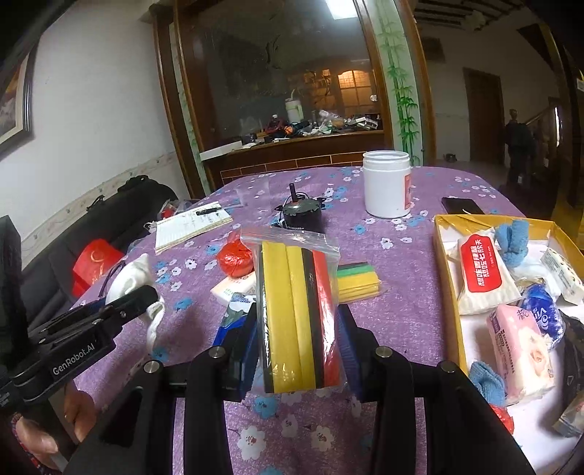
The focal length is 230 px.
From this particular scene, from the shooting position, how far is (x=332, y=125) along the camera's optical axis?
1.122m

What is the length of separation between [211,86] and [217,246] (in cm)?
156.3

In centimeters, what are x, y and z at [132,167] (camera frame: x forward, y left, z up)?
(126.5, 123.8, 62.8)

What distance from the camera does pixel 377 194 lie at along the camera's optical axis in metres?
0.347

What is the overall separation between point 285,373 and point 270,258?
0.196 ft

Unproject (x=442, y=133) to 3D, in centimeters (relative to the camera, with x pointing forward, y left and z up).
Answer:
(320.4, -279.0, 226.2)

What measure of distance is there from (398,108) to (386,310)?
1.297 meters

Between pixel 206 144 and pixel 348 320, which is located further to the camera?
pixel 206 144

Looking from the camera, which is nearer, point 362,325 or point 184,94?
point 362,325

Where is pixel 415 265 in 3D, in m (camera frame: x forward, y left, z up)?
(0.245, -0.142, -0.017)

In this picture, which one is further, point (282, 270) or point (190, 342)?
point (190, 342)

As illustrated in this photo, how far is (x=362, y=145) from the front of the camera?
3.531 feet

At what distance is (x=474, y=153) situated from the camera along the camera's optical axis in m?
3.148

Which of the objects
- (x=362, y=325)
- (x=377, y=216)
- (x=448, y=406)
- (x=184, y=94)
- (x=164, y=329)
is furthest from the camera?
(x=184, y=94)

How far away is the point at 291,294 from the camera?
4.35 inches

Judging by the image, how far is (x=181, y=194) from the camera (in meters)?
1.696

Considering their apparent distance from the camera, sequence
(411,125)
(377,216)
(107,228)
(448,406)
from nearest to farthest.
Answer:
(448,406)
(377,216)
(107,228)
(411,125)

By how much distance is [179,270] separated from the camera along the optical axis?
326 millimetres

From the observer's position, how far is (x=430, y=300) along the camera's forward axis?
197 mm

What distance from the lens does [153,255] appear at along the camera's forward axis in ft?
1.321

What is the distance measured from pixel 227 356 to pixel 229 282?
0.621 ft

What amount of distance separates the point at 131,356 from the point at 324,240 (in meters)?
0.253

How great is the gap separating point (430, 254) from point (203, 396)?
289 mm
